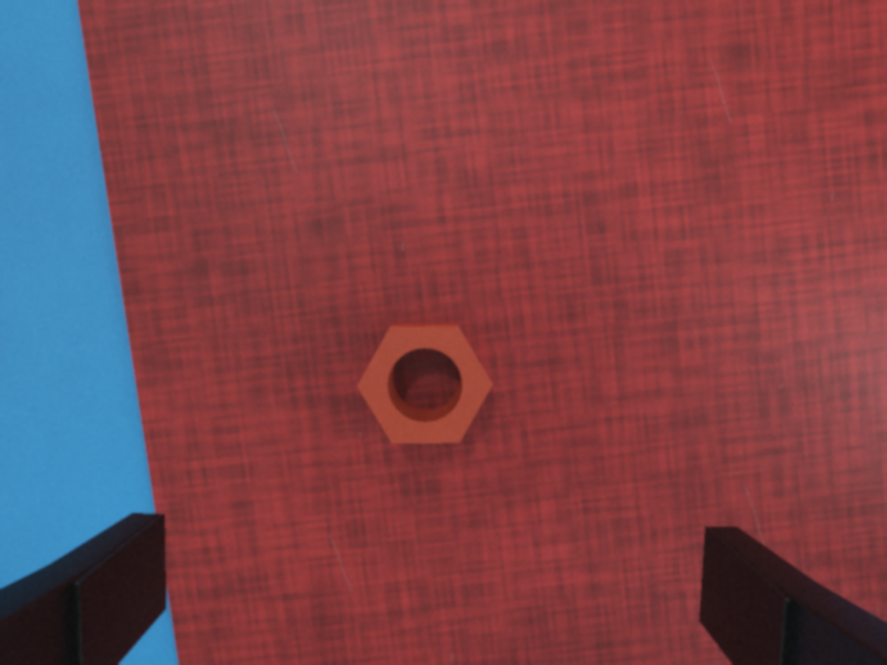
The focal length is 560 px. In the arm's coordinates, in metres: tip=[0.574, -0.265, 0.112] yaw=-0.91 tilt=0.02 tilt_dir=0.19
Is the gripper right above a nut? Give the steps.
Nut: at (410, 417)
Going straight down, the gripper lands at: (436, 447)
Gap right in the picture ≈ -0.009 m
Gap up in the picture ≈ 0.015 m
Picture right, in the arm's axes = (cos(yaw), sin(yaw)) = (cos(-0.91), sin(-0.91)) = (0.614, -0.790)
Picture up, in the arm's axes = (-sin(yaw), cos(yaw)) = (0.790, 0.614)
Move = gap right × picture right + gap up × picture up = -0.009 × (0.614, -0.790) + 0.015 × (0.790, 0.614) = (0.006, 0.016) m
Goal = tip + move = (0.574, -0.265) + (0.006, 0.016) = (0.580, -0.249) m
Length of the move = √(0.006² + 0.016²) = 0.017 m
Lined up (within 0.02 m)? 0.017 < 0.02, so yes
